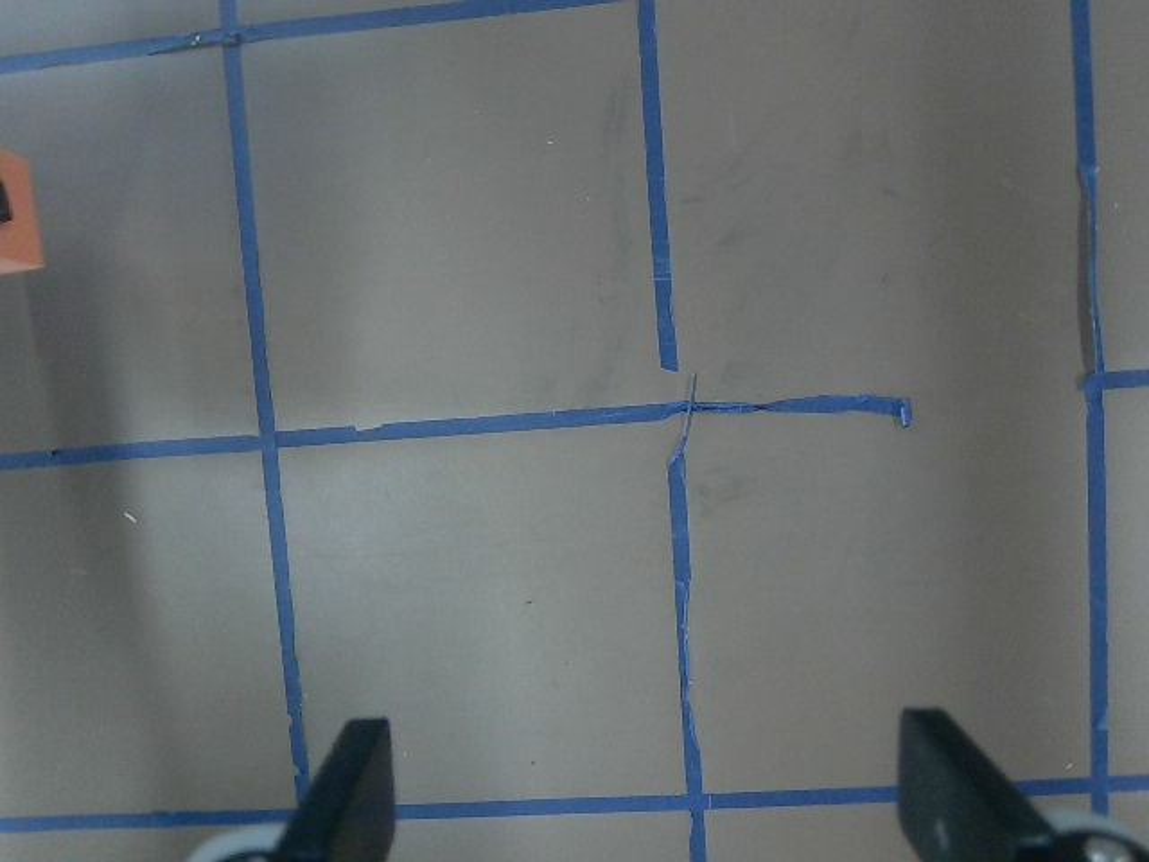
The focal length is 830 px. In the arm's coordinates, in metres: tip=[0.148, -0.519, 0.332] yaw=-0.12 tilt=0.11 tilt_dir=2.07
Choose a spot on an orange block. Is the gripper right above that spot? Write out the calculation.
Orange block: pixel (22, 252)
Spot straight below the gripper: (639, 520)
Gap right in the image ~ -0.277 m
Gap up in the image ~ 0.143 m
Image right, in the arm's axes = (cos(yaw), sin(yaw)) = (cos(-0.12), sin(-0.12)) = (0.993, -0.120)
Image up, in the arm's axes = (-sin(yaw), cos(yaw)) = (0.120, 0.993)
Move = gap right * image right + gap up * image up = -0.277 * (0.993, -0.120) + 0.143 * (0.120, 0.993) = (-0.258, 0.175) m
Target = tip + move = (0.148, -0.519) + (-0.258, 0.175) = (-0.110, -0.344) m
Distance to move = sqrt((-0.258)**2 + 0.175**2) = 0.312 m
Lined up (within 0.02 m)? 0.312 >= 0.02, so no
